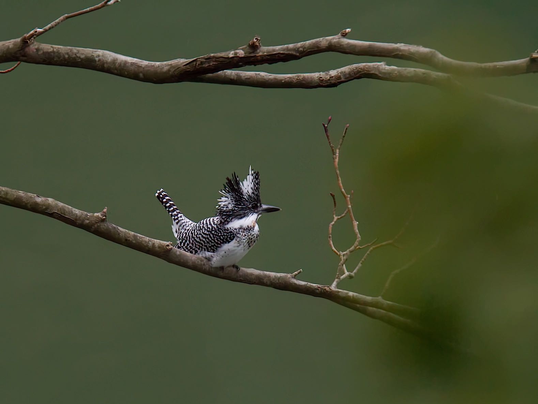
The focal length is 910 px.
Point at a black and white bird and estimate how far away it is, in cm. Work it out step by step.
Location: (224, 224)
Endpoints: (175, 247), (260, 201)
Size in the image = sqrt((260 - 175)^2 + (247 - 201)^2) = 97 px
Physical size: about 26.6 cm
Depth = focal length * physical size / size in the image = 910 * 26.6 / 97 = 249.5 cm
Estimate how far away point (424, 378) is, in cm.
111.4
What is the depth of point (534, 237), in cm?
108.4
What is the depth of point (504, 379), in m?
1.10
